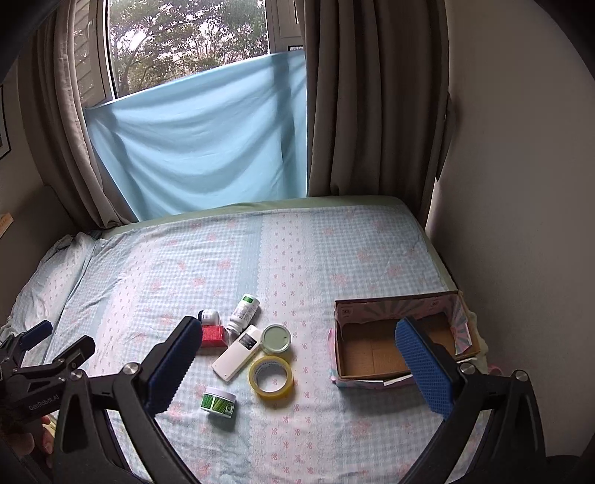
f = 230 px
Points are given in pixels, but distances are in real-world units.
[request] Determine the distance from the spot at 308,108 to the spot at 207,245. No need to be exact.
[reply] roughly 627 mm
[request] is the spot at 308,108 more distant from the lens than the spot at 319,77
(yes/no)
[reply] yes
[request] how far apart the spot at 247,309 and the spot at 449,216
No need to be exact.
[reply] roughly 850 mm
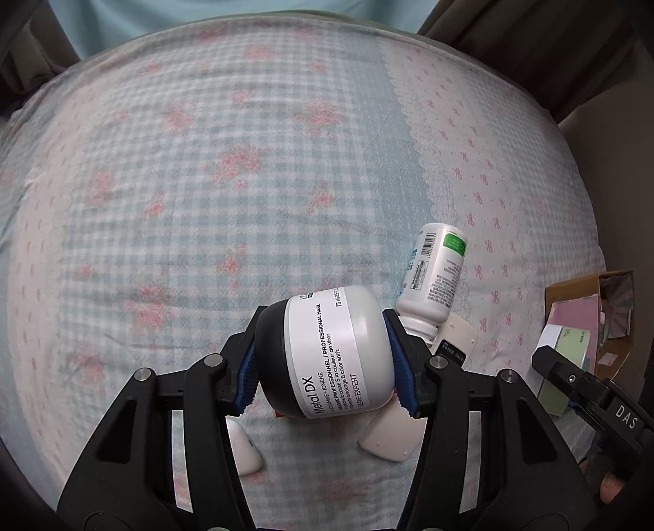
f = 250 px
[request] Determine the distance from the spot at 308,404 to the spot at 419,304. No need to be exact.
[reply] roughly 138 mm
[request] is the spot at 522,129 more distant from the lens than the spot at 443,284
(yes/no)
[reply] yes
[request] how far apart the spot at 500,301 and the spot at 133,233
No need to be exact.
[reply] roughly 403 mm
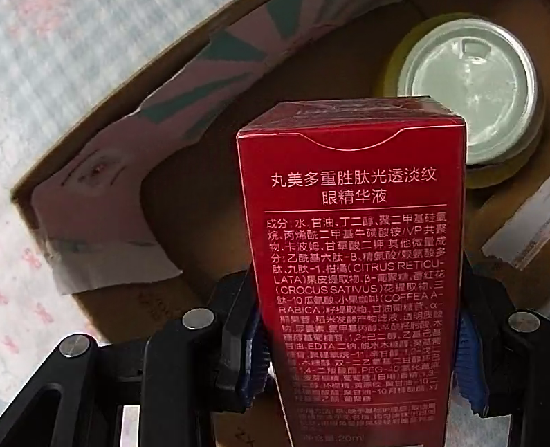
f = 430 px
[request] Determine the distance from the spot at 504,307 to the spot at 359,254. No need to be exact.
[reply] roughly 34 mm
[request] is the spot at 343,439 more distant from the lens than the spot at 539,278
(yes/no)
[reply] no
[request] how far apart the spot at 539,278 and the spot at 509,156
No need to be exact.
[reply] roughly 60 mm
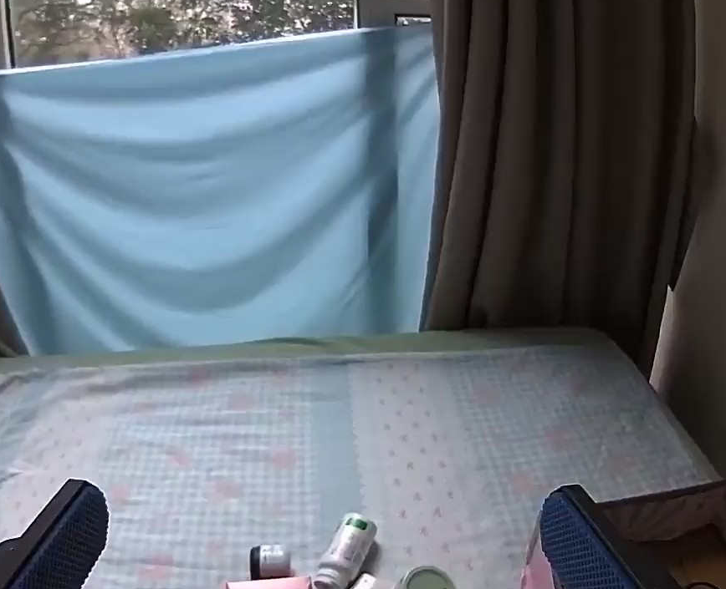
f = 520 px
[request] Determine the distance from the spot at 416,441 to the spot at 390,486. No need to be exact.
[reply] roughly 102 mm
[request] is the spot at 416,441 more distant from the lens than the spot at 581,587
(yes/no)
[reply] yes
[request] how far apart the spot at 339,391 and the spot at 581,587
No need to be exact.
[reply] roughly 824 mm
